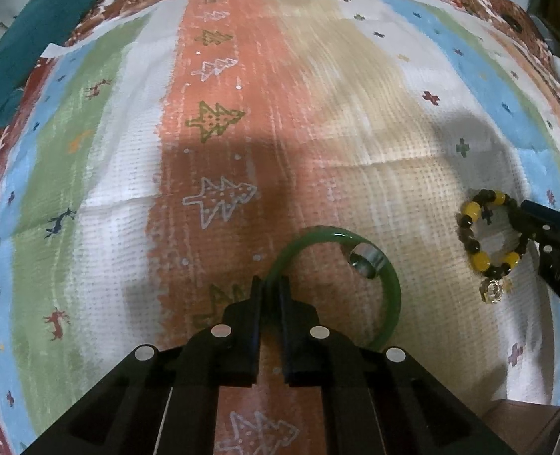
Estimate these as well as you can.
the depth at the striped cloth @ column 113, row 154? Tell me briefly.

15.0 centimetres from the camera.

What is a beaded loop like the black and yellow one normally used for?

Wearing as jewellery

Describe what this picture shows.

A black gripper reaches over a striped cloth printed with stars and trees, where a green ring-shaped band and a black and yellow beaded loop are lying.

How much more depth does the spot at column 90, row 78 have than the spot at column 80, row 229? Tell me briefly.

by 6.5 centimetres

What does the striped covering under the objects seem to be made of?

It seems to be made of woven fabric.

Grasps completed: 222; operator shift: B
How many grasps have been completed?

222 grasps have been completed.

